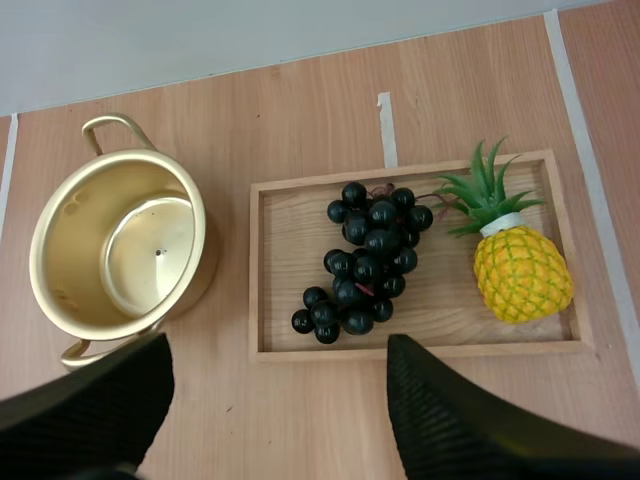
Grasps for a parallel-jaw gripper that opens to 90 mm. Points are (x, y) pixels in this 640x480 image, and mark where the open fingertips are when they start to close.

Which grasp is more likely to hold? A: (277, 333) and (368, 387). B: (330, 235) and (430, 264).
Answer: B

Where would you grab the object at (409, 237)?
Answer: [[327, 242], [428, 277]]

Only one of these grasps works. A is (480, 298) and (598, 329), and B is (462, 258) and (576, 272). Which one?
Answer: B

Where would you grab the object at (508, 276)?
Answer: [[454, 263], [555, 228]]

